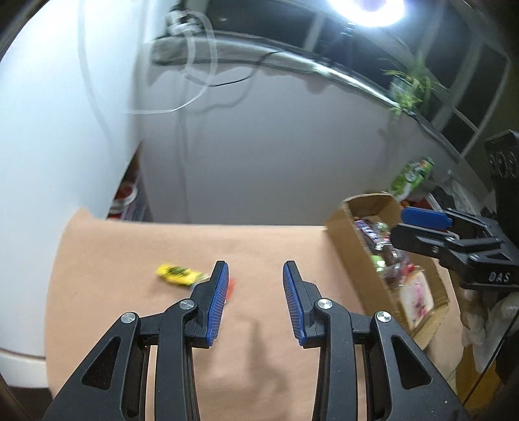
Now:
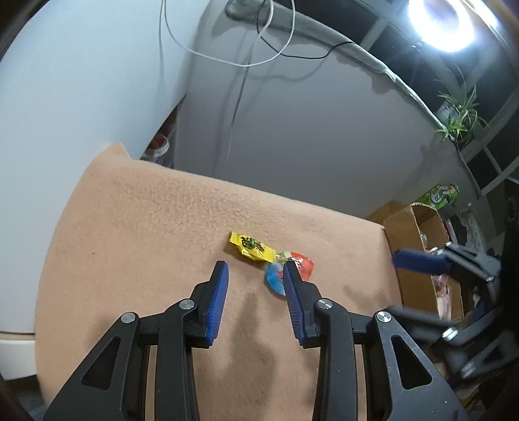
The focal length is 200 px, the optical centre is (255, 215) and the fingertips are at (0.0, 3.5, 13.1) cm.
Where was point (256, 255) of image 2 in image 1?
[179, 280]
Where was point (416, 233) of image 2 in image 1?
[352, 230]
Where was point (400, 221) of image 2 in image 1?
[337, 219]
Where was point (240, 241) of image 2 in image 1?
[165, 271]
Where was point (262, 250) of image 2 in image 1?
[185, 275]
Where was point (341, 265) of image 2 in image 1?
[273, 277]
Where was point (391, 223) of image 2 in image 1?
[331, 223]
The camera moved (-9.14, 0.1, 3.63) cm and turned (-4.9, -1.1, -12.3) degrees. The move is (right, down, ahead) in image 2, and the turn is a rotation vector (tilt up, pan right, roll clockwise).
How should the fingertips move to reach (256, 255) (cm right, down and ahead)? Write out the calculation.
Match in image 1: (179, 280)
Lens distortion: too large to triangulate
Estimated depth: about 17.1 cm
Right of the camera = (x - centre x) * depth / focal length = (256 - 255) * 17.1 / 200 = 0.1 cm
Down from the camera = (y - centre y) * depth / focal length = (255 - 215) * 17.1 / 200 = 3.4 cm
Offset = (right, down, depth) - fingertips = (0.1, 3.4, 17.1) - (0.0, 3.5, 13.1) = (0.1, -0.1, 4.0) cm
Between the fingers? no
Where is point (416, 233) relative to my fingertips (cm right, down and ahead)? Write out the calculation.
Match in image 1: (352, 230)
Lens distortion: too large to triangulate
Estimated depth: about 21.2 cm
Right of the camera: about 22.4 cm
Down from the camera: about 2.6 cm
Offset = (right, down, depth) - fingertips = (22.4, 2.6, 21.2) - (0.0, 3.5, 13.1) = (22.4, -0.9, 8.1) cm
Between the fingers? no
